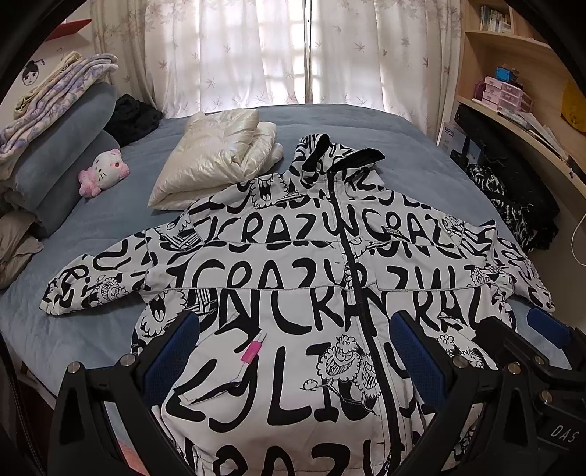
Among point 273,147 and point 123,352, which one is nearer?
point 123,352

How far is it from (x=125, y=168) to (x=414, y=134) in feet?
4.051

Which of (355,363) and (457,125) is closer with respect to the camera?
(355,363)

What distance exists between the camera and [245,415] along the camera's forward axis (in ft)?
0.627

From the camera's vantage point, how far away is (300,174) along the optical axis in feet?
1.728

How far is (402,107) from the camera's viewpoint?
3.572 ft

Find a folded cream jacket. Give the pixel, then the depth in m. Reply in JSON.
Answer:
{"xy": [219, 156], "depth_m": 0.442}

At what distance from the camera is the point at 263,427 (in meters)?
0.172

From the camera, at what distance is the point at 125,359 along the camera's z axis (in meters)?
0.058

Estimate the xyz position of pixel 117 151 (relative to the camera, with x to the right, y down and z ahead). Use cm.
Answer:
(-69.0, -35.2, 64.4)

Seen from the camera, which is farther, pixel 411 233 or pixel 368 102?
pixel 368 102

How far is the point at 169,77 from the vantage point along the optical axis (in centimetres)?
99.2

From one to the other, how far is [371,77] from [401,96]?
0.208m

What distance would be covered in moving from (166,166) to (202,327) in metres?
0.418

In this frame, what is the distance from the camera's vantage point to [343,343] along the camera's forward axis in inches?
10.59

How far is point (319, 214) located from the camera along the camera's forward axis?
0.478 m

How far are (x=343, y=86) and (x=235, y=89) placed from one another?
0.638 m

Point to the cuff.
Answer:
(54, 297)

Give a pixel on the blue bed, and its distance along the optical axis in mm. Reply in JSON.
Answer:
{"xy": [414, 175], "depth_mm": 602}

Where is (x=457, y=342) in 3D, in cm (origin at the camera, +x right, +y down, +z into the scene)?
(24.2, 14.8, 23.9)
